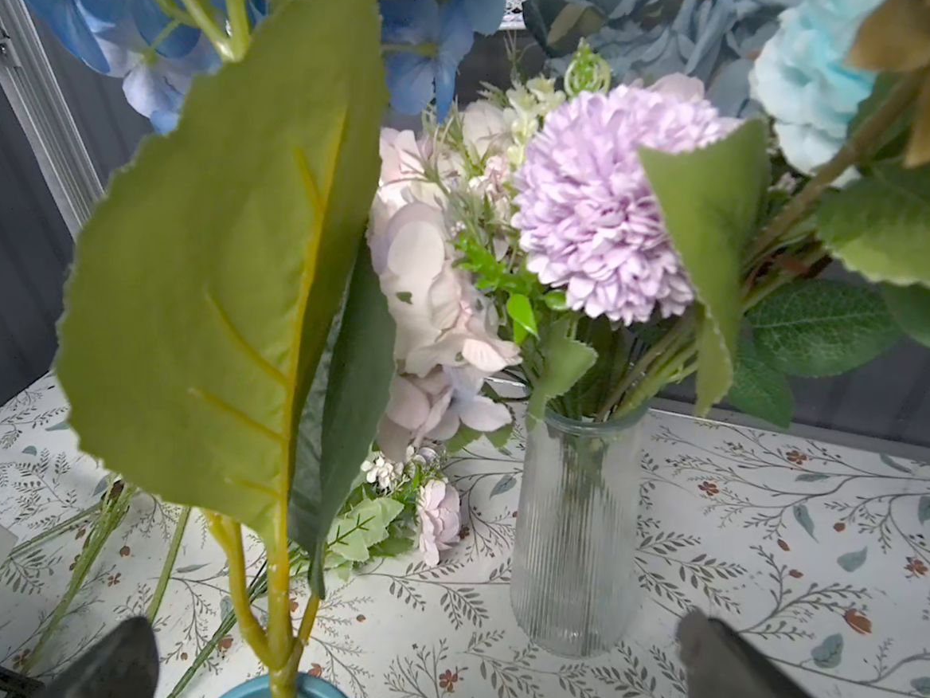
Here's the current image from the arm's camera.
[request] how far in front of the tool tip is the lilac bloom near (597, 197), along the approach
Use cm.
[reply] 7.5 centimetres ahead.
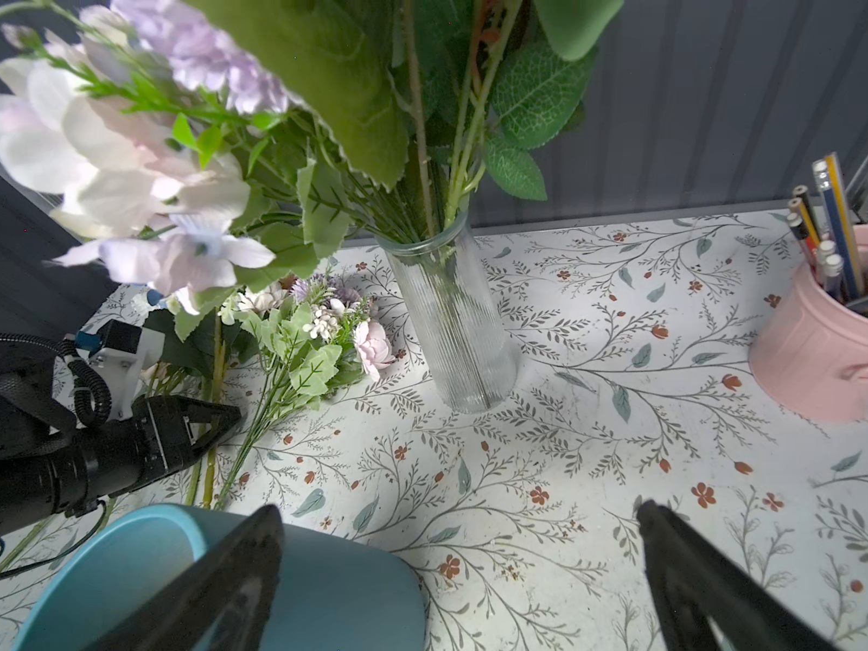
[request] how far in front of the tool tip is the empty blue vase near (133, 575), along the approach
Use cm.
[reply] 2.8 centimetres ahead.
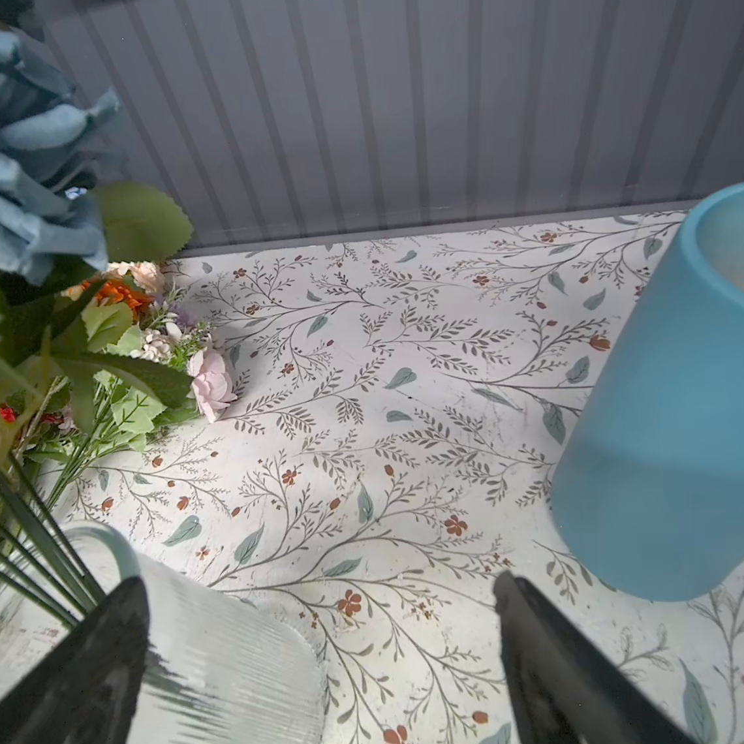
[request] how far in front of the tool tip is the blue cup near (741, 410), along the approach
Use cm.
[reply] 6.3 centimetres ahead.
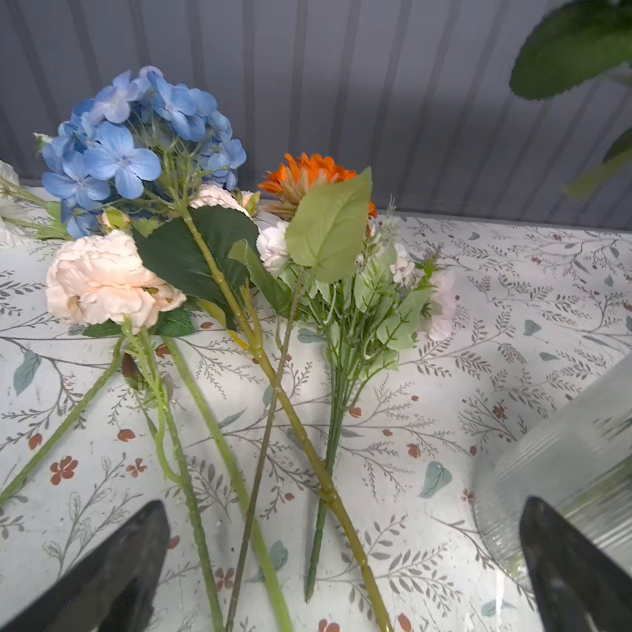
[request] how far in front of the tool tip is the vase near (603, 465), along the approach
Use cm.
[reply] 7.2 centimetres ahead.
